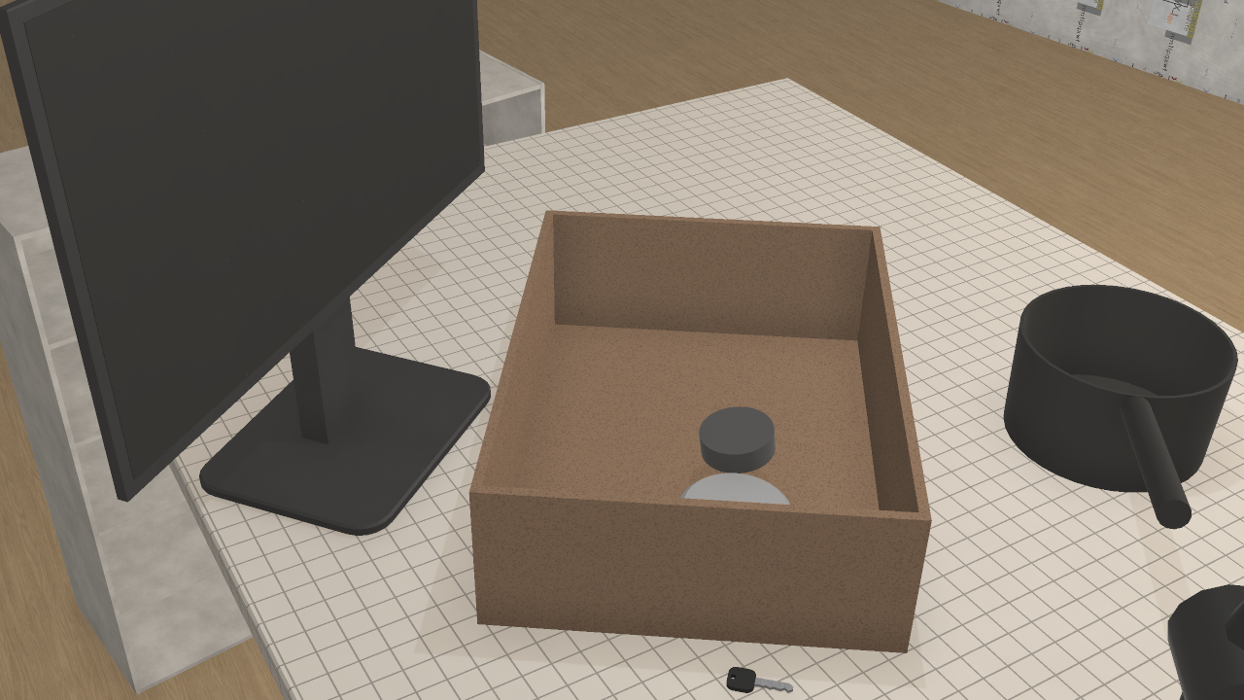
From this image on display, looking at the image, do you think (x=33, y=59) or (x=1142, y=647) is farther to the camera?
(x=1142, y=647)

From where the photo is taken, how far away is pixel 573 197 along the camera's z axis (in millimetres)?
1488

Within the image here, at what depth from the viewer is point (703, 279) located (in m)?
1.223

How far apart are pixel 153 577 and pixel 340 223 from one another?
1.122 m

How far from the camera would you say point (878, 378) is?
109.0cm

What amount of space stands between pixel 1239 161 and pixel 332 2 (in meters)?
3.207

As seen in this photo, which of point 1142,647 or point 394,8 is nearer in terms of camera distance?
point 1142,647

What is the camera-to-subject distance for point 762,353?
1.226 m

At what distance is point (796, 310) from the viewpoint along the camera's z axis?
123.3cm

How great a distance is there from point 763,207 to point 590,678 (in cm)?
71.4

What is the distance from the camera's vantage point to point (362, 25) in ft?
3.229

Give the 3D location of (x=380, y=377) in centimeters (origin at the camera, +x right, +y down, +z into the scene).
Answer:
(-21.3, 2.4, 117.2)

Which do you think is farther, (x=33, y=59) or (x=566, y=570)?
(x=566, y=570)

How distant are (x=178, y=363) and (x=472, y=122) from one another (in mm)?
427

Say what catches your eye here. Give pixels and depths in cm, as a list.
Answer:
- cap (737,439): 102.8 cm
- monitor (252,228): 90.6 cm

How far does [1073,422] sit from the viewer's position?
105.4cm

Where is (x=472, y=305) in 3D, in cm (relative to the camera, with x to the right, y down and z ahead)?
(-14.5, -4.3, 129.4)

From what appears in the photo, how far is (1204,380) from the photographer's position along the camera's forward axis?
3.681 ft
